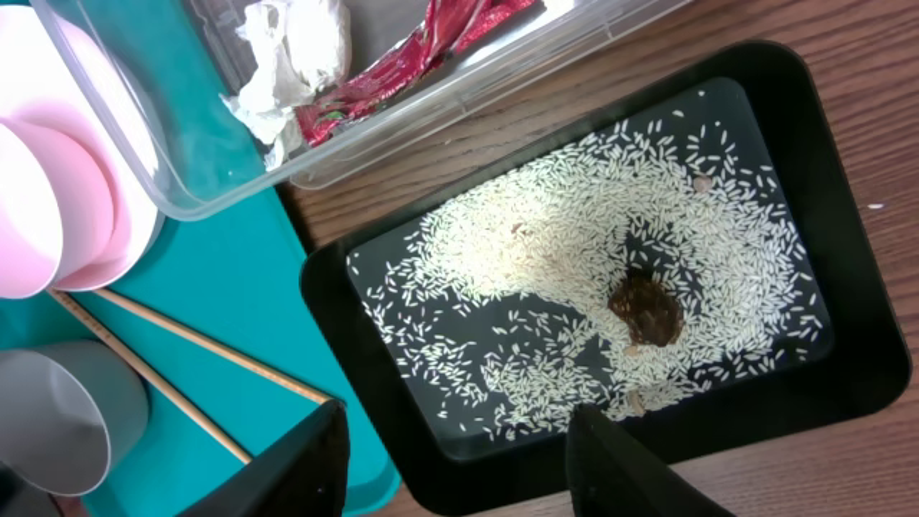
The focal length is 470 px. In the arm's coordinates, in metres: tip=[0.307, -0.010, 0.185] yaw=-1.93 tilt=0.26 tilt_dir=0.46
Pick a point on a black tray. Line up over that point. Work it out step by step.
Black tray: at (837, 388)
Spot straight below the gripper: (518, 236)
Error right in the image ≈ 0.175 m
Error up in the image ≈ -0.074 m
Image right, in the arm's axes = (cos(yaw), sin(yaw)) = (cos(-1.93), sin(-1.93)) = (-0.352, -0.936)
Image up, in the arm's axes = (-sin(yaw), cos(yaw)) = (0.936, -0.352)
Move = error right × image right + error up × image up = 0.175 × (-0.352, -0.936) + (-0.074) × (0.936, -0.352) = (-0.131, -0.138) m
Goal = tip + move = (0.307, -0.010) + (-0.131, -0.138) = (0.176, -0.148) m
Length of the move = √((-0.131)² + (-0.138)²) = 0.190 m
Already lined up (within 0.02 m)? 0.190 ≥ 0.02, so no
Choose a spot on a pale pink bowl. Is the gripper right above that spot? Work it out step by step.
Pale pink bowl: at (72, 170)
Spot straight below the gripper: (518, 236)
Error right in the image ≈ -0.278 m
Error up in the image ≈ 0.038 m
Image right, in the arm's axes = (cos(yaw), sin(yaw)) = (cos(-1.93), sin(-1.93)) = (-0.352, -0.936)
Image up, in the arm's axes = (-sin(yaw), cos(yaw)) = (0.936, -0.352)
Move = error right × image right + error up × image up = -0.278 × (-0.352, -0.936) + 0.038 × (0.936, -0.352) = (0.133, 0.247) m
Goal = tip + move = (0.307, -0.010) + (0.133, 0.247) = (0.440, 0.237) m
Length of the move = √(0.133² + 0.247²) = 0.281 m
Lined up (within 0.02 m)? 0.281 ≥ 0.02, so no
